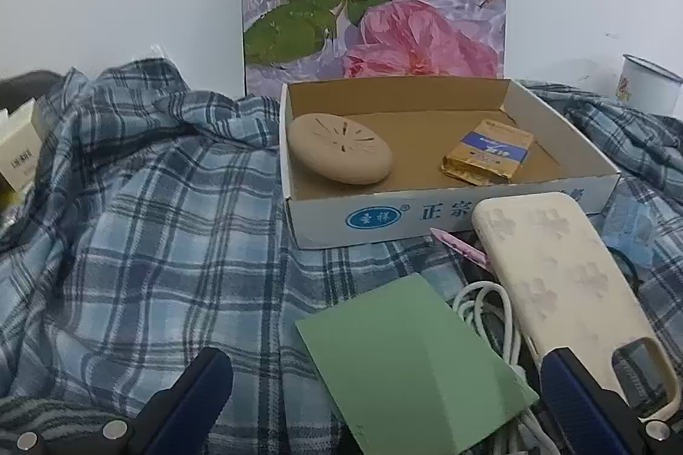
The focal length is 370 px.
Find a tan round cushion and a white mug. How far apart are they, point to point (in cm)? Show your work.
Tan round cushion: at (335, 147), depth ~ 24.6 cm
White mug: at (651, 90), depth ~ 38.3 cm
Offset across the image ~ 42.4 cm
Depth offset = 38.3 - 24.6 = 13.7 cm
Total distance = sqrt(offset across the image**2 + depth offset**2) = sqrt(42.4**2 + 13.7**2) = 44.6 cm
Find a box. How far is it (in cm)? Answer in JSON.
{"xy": [422, 114], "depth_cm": 35.5}
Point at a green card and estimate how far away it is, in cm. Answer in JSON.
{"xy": [416, 384], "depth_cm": 13.8}
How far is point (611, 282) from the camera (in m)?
0.167
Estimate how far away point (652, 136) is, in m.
0.326
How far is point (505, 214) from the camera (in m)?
0.191
